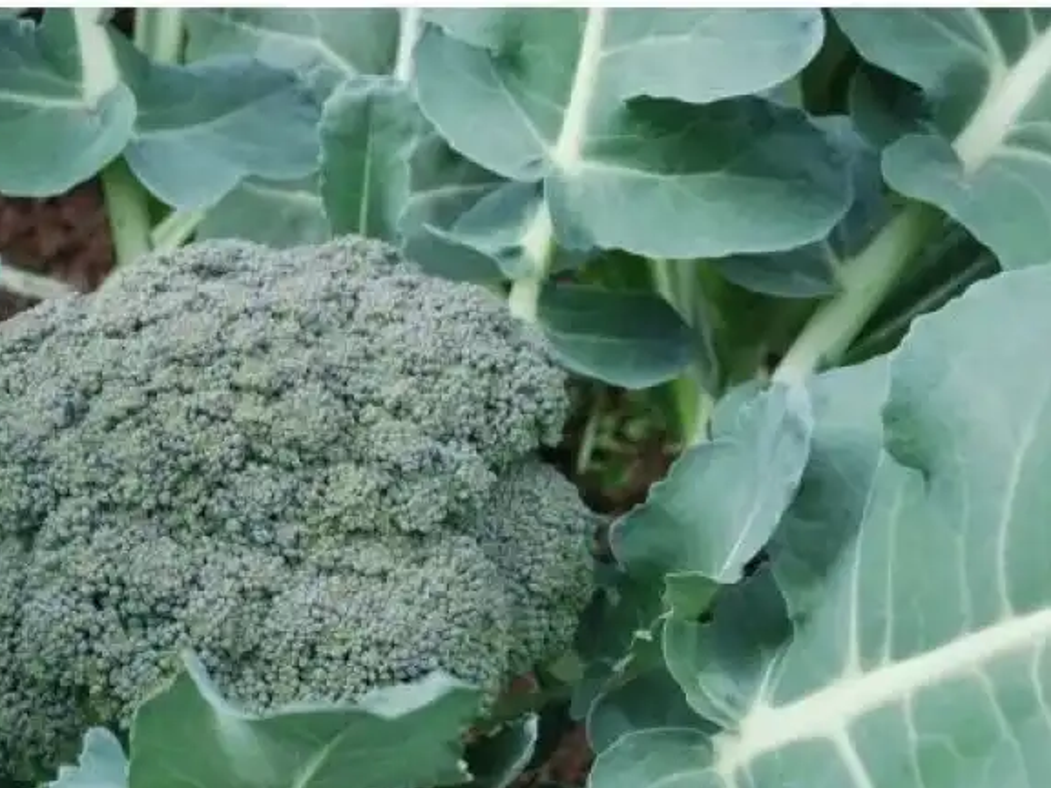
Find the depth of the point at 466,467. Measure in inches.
26.7 inches
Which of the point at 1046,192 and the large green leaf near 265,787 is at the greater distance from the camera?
the point at 1046,192
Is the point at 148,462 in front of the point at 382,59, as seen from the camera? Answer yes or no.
yes
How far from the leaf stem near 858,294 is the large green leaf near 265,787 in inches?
9.8 inches
